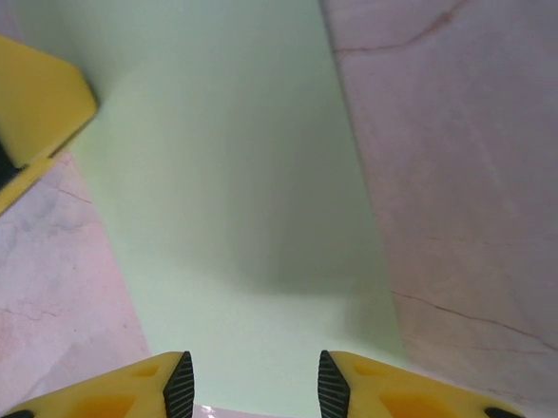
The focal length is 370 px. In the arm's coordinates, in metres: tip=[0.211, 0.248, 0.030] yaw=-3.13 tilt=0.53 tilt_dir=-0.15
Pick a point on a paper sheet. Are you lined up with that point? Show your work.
Paper sheet: at (217, 156)
Spot straight below the gripper: (292, 323)
Offset right in the picture ≈ -0.022 m
Offset up in the picture ≈ 0.047 m
Picture right, in the arm's axes = (cos(yaw), sin(yaw)) = (cos(-3.13), sin(-3.13)) = (-1.000, -0.012)
Picture up, in the arm's axes = (-sin(yaw), cos(yaw)) = (0.012, -1.000)
Move = offset right · picture right + offset up · picture up = -0.022 · (-1.000, -0.012) + 0.047 · (0.012, -1.000) = (0.023, -0.047) m
Target = tip + move = (0.211, 0.248) + (0.023, -0.047) = (0.234, 0.201) m
Distance to move = √(0.023² + (-0.047)²) = 0.052 m
Lined up (within 0.02 m)? 0.052 ≥ 0.02, so no
